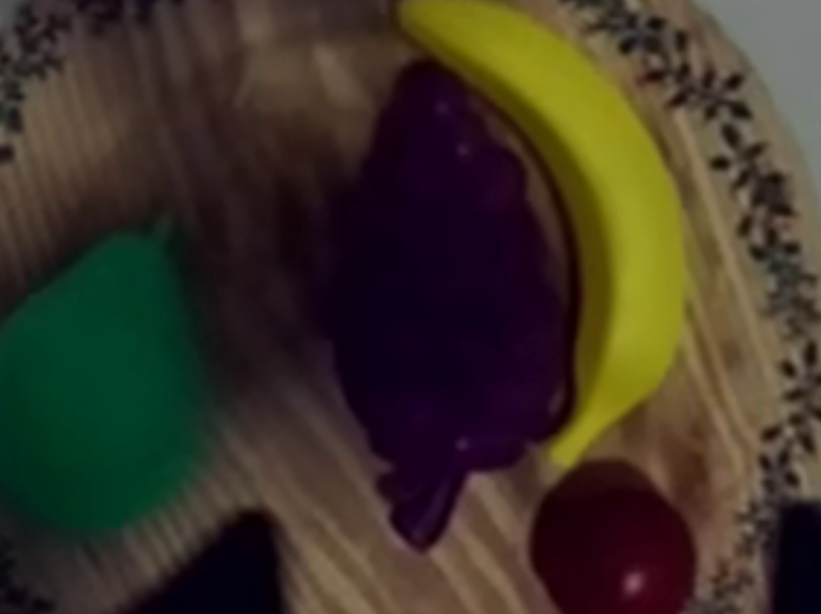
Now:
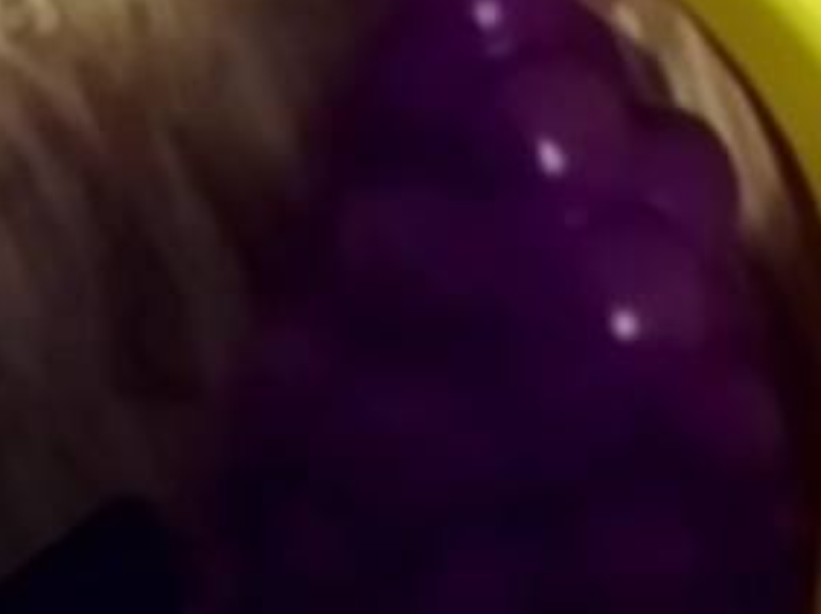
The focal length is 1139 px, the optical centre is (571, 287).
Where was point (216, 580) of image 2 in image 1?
[310, 353]
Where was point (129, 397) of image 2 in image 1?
[283, 265]
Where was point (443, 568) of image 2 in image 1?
[423, 279]
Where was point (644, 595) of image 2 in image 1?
[491, 288]
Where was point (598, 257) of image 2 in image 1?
[475, 180]
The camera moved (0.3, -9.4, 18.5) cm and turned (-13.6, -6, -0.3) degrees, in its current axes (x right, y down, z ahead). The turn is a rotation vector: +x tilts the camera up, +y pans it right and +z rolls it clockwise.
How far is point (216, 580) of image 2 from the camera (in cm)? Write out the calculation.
In image 1: (310, 353)
Lens distortion: too large to triangulate
Depth ≈ 13.3 cm
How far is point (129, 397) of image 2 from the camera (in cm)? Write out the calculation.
In image 1: (283, 265)
Lens distortion: too large to triangulate
Depth ≈ 12.5 cm
